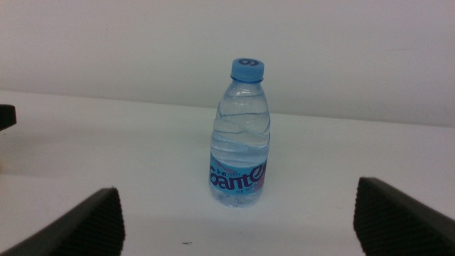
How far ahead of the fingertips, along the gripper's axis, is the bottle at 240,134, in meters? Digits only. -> 0.207
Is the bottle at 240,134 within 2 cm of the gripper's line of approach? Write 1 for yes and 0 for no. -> 0
